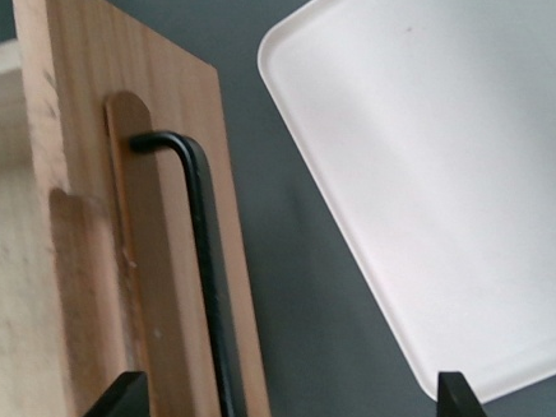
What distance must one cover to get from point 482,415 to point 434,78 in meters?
0.364

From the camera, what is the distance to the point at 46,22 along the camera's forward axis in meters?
0.189

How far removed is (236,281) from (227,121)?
0.733ft

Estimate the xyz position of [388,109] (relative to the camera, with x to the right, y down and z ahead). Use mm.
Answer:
(100, -90, 437)

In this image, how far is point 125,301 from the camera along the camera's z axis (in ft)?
0.661

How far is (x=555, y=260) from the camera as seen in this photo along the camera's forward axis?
1.262ft

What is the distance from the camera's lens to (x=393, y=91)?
1.426 ft

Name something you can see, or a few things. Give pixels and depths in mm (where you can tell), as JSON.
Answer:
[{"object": "black wire handle", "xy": [217, 328]}, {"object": "beige tray", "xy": [491, 161], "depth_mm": 404}]

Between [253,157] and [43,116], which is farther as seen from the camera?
[253,157]

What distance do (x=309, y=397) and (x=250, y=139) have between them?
25.5 cm

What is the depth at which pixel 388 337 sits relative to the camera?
0.437m

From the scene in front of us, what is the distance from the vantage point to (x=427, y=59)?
0.424m

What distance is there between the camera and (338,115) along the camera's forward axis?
454mm

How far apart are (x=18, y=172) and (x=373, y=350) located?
12.42 inches

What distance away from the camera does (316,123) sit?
0.462 m

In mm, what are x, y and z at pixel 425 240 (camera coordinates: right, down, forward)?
(130, 28, 424)

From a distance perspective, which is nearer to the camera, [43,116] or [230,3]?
[43,116]
